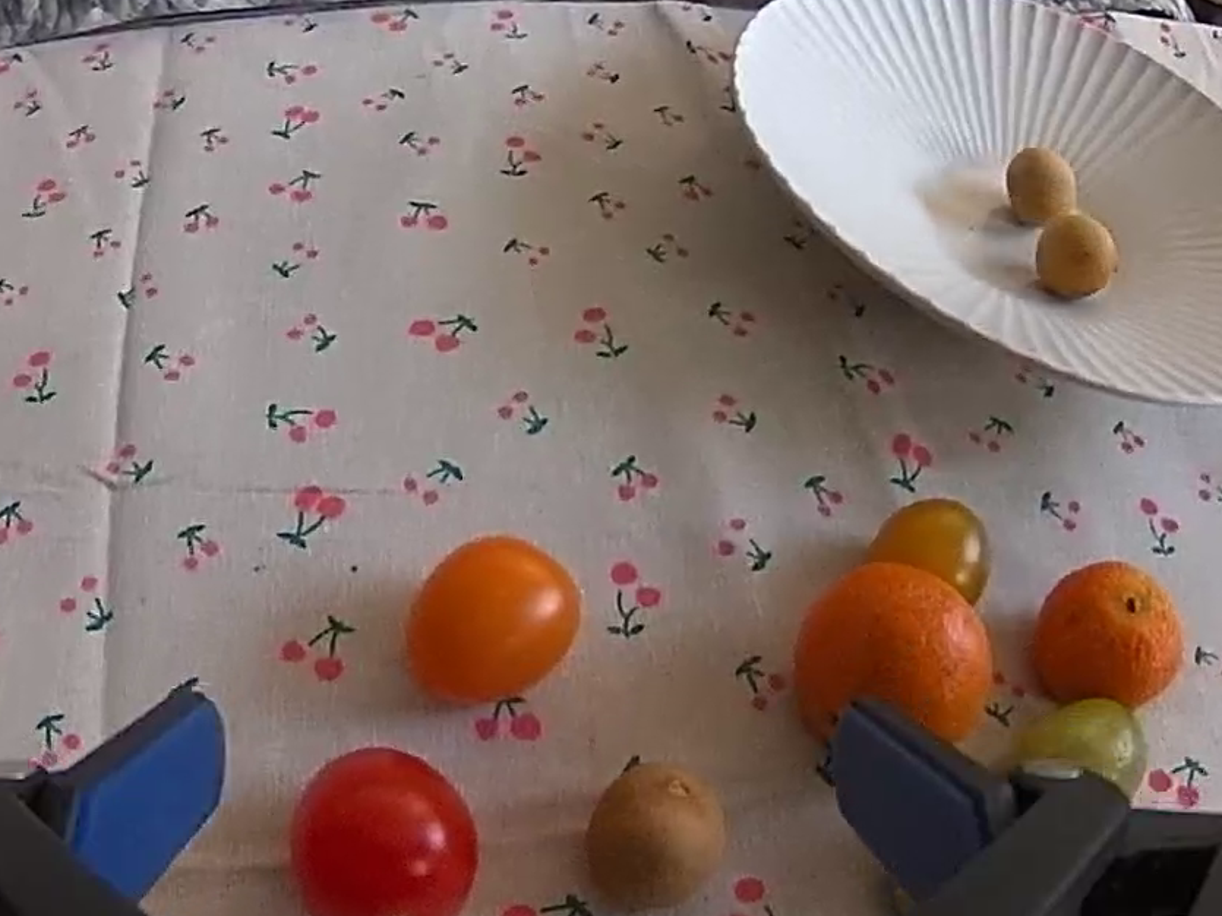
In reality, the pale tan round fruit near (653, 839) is 2.7 cm wide.
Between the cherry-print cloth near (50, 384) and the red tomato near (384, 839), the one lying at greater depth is the cherry-print cloth.
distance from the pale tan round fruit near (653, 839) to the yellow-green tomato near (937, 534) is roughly 9.8 cm
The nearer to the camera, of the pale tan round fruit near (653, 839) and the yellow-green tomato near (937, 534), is the pale tan round fruit.
